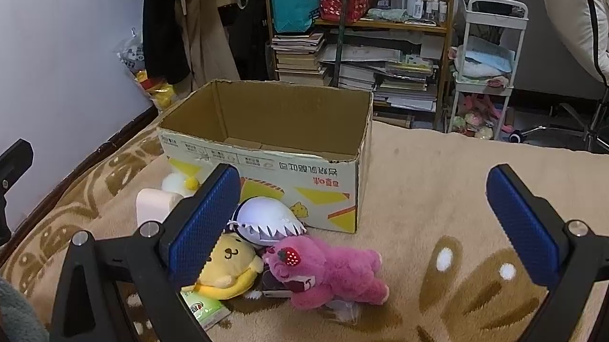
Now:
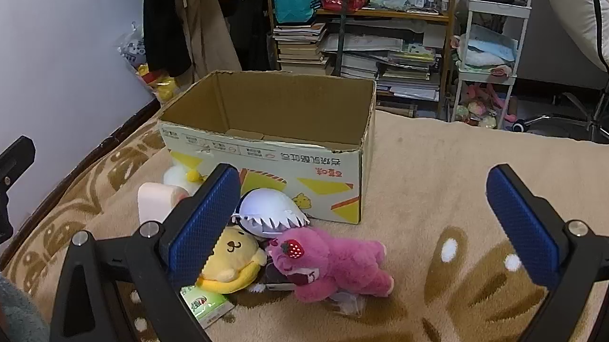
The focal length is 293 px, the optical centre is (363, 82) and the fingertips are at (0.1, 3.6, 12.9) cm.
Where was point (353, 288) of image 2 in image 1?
[348, 296]
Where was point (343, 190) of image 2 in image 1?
[340, 200]
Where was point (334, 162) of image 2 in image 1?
[331, 171]
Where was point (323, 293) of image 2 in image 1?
[319, 300]
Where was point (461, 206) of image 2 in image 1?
[456, 218]
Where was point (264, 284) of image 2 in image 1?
[260, 290]
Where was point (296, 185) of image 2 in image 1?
[293, 194]
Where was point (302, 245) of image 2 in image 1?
[299, 253]
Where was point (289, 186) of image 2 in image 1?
[287, 195]
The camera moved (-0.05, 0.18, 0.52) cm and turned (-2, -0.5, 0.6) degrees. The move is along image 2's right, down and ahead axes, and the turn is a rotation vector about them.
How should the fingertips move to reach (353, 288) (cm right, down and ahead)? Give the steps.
Same point in image 1: (348, 296)
Lens distortion: too large to triangulate
Estimated depth ≈ 20.9 cm
Right of the camera ≈ -0.9 cm
Down from the camera ≈ 18.0 cm
From the fingertips = (right, down, depth) − fingertips = (-0.9, 18.0, 20.9) − (0.1, 3.6, 12.9) = (-1.0, 14.4, 8.0) cm
Between the fingers? no
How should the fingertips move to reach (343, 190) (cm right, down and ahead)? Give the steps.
Same point in image 1: (340, 200)
Lens distortion: small
Without the rotation = (340, 200) rotated by (2, 0.5, -0.6) degrees = (344, 188)
Parallax in y = 188 − 190 = -2 px, too small to triangulate
Estimated depth ≈ 27.2 cm
Right of the camera ≈ -2.0 cm
Down from the camera ≈ 10.6 cm
From the fingertips = (right, down, depth) − fingertips = (-2.0, 10.6, 27.2) − (0.1, 3.6, 12.9) = (-2.1, 7.0, 14.3) cm
Between the fingers? no
